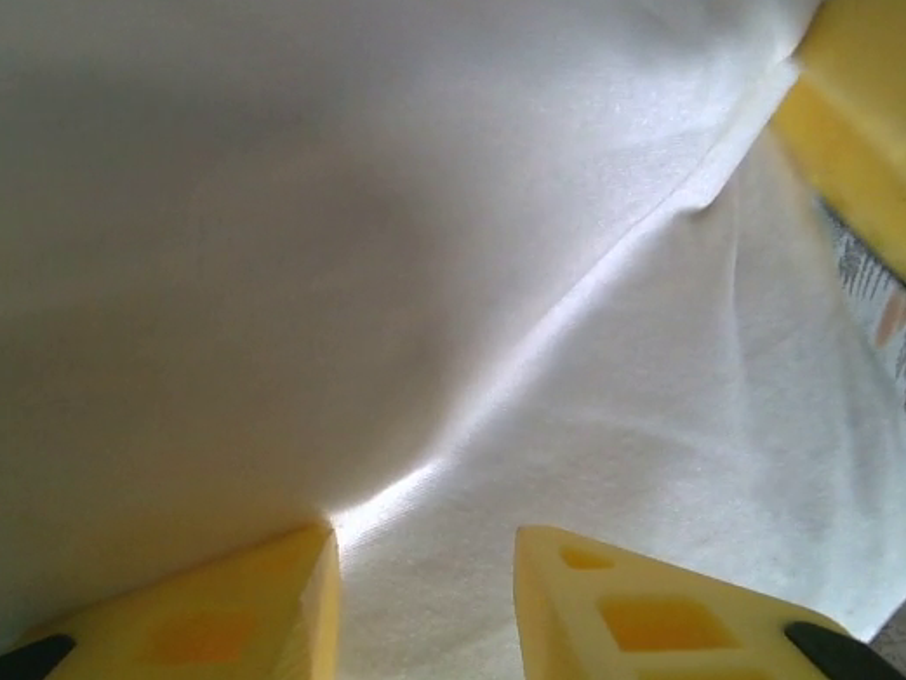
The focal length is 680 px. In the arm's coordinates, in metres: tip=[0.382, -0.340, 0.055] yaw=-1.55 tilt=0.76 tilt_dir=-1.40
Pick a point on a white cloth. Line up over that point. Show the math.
White cloth: pixel (317, 199)
Where the gripper would land: (313, 476)
Error right in the image ≈ 0.008 m
Error up in the image ≈ 0.044 m
Image right, in the arm's axes = (cos(yaw), sin(yaw)) = (cos(-1.55), sin(-1.55)) = (0.021, -1.000)
Image up, in the arm's axes = (-sin(yaw), cos(yaw)) = (1.000, 0.021)
Move = error right × image right + error up × image up = 0.008 × (0.021, -1.000) + 0.044 × (1.000, 0.021) = (0.044, -0.007) m
Target = tip + move = (0.382, -0.340) + (0.044, -0.007) = (0.426, -0.347) m
Distance to move = √(0.044² + (-0.007)²) = 0.045 m
Lined up before moving (within 0.02 m)? 0.045 ≥ 0.02, so no
